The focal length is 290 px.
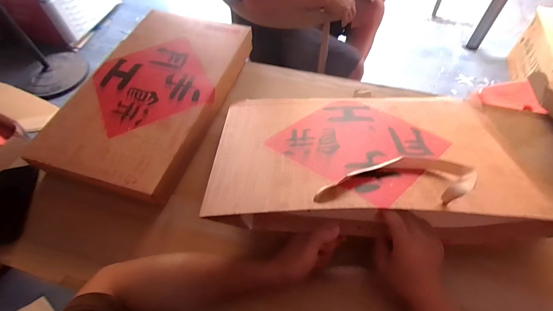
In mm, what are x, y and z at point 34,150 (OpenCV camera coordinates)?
(-535, -10, 643)

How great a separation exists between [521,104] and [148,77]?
123.9cm

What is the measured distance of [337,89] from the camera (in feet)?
2.277

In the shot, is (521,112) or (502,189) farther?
(521,112)

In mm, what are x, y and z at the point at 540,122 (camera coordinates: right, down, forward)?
(563, -68, 604)

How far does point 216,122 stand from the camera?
65.4 cm

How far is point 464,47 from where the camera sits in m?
2.047

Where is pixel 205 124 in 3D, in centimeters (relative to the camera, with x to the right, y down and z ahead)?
(-15.2, -6.5, 62.0)

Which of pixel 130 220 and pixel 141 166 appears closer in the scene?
pixel 141 166

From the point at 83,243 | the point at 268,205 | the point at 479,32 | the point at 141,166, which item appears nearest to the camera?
the point at 268,205

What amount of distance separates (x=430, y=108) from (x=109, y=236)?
2.364ft

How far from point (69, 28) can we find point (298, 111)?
2.163m

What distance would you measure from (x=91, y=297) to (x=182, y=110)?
0.363 m

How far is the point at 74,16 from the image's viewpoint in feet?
6.588

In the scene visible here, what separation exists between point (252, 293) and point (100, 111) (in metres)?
0.472

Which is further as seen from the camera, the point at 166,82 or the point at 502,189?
the point at 166,82

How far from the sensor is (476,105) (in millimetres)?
623

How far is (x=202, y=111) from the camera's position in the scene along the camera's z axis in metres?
0.595

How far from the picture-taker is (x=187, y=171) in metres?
0.577

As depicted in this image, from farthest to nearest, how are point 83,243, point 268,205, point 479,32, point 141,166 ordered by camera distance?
point 479,32, point 83,243, point 141,166, point 268,205

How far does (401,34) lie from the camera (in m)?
2.217

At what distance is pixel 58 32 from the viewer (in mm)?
2149

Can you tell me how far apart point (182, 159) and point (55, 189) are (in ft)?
0.807
